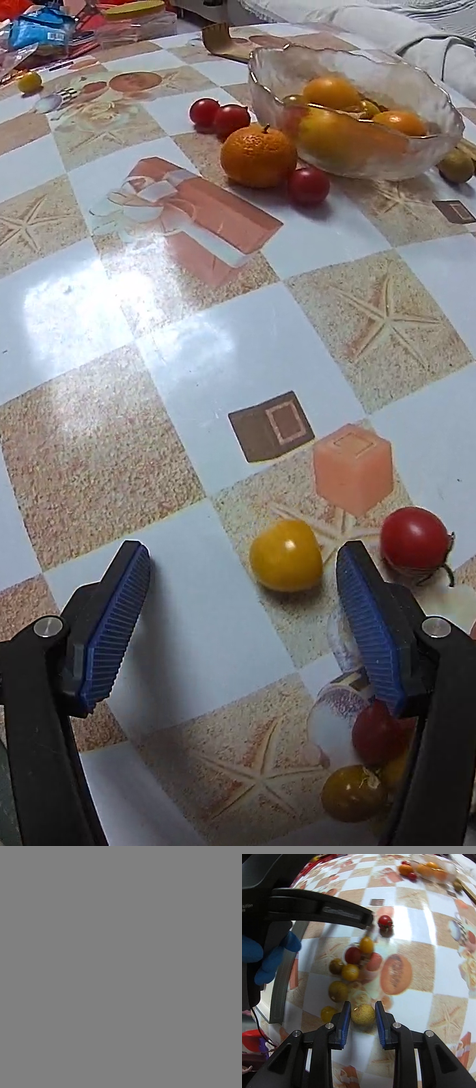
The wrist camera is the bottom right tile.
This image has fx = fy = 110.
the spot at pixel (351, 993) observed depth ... 139 mm.
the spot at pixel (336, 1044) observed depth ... 60 mm.
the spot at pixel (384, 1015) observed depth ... 85 mm.
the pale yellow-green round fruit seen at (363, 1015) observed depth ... 101 mm.
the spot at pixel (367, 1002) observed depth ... 130 mm.
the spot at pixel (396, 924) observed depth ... 142 mm.
